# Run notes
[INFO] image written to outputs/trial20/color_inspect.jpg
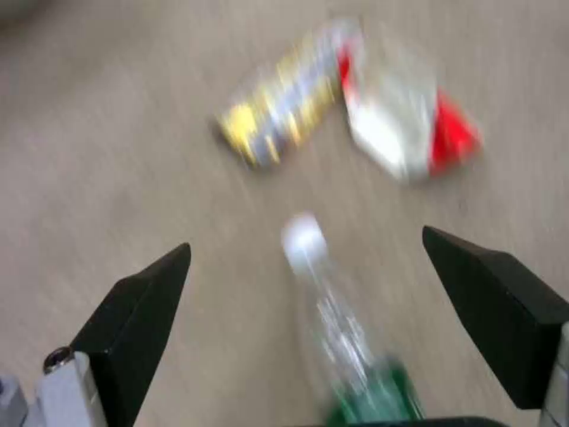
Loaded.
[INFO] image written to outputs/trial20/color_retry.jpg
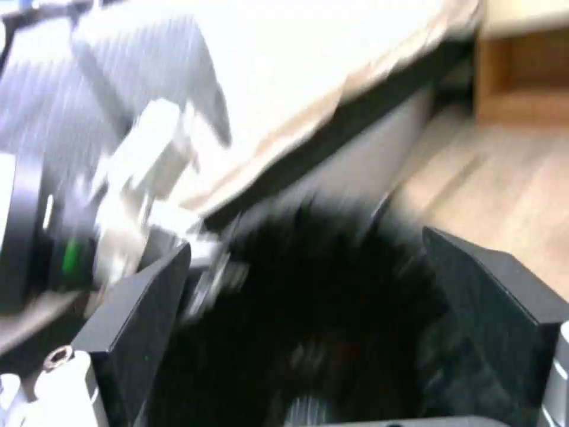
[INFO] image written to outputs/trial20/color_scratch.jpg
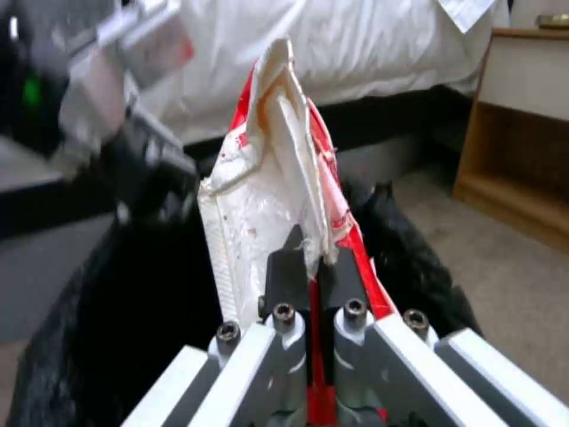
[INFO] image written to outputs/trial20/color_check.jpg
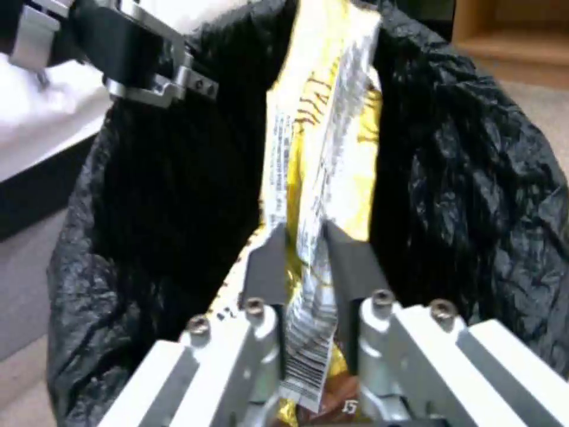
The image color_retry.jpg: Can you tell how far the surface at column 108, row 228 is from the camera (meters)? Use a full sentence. The distance between the lens and the surface at column 108, row 228 is 0.183 meters.
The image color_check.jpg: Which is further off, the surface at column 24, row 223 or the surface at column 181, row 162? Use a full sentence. Between the surface at column 24, row 223 and the surface at column 181, row 162, the more distant from the lens is the surface at column 24, row 223.
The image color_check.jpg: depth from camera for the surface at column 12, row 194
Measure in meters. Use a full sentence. The surface at column 12, row 194 appears at a camera distance of 0.433 meters.
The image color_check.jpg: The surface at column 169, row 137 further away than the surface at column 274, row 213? yes
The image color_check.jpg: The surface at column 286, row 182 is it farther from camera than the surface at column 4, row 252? no
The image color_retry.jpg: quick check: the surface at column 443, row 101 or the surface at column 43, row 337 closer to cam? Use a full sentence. Of the surface at column 443, row 101 and the surface at column 43, row 337, the shallower in depth is the surface at column 43, row 337.
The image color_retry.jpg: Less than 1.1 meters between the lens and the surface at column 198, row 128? yes
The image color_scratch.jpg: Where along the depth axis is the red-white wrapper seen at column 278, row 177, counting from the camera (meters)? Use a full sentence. The range from the camera to the red-white wrapper seen at column 278, row 177 is 0.150 meters.
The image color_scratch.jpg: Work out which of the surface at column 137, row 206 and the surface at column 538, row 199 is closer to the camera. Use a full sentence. Looking at the surface at column 137, row 206 and the surface at column 538, row 199, the camera sits closer to the surface at column 137, row 206.
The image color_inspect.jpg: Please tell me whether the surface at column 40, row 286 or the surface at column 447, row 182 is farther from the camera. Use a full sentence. For the surface at column 40, row 286 versus the surface at column 447, row 182, the deeper object is the surface at column 447, row 182.
